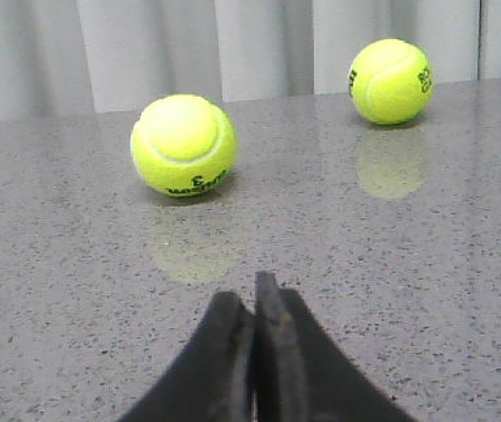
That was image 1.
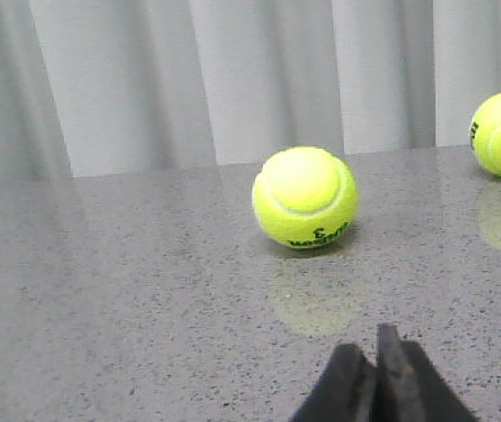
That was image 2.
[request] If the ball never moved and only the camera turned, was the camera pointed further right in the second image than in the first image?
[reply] no
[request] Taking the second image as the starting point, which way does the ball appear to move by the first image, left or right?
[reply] left
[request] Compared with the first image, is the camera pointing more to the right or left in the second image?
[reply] left
